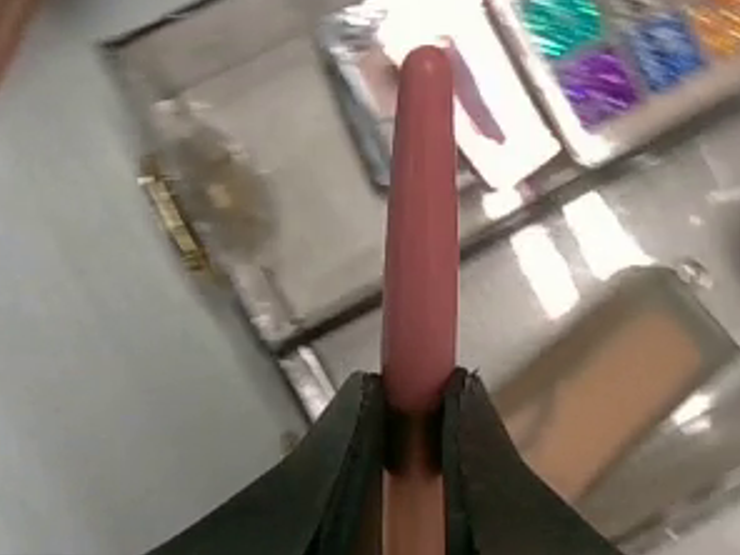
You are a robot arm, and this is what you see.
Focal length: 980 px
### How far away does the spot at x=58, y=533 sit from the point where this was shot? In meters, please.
0.287 m

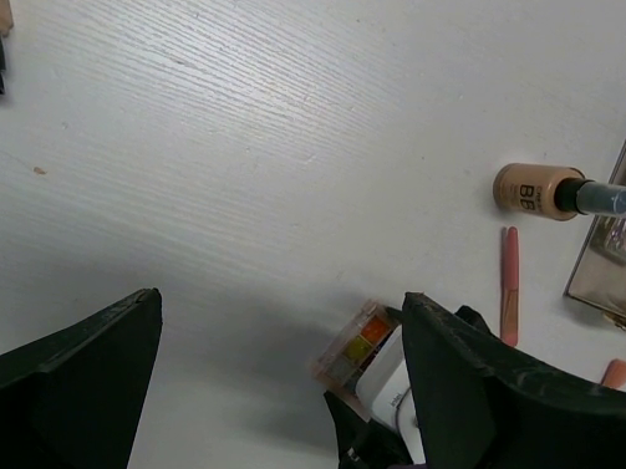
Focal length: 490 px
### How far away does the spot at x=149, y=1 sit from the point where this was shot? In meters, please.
0.275 m

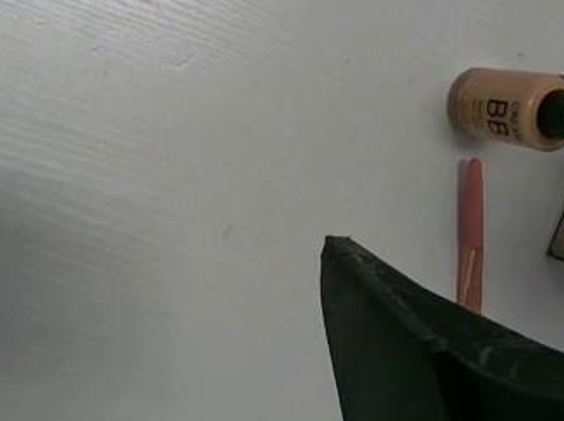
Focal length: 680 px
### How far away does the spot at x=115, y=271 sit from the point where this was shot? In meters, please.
0.308 m

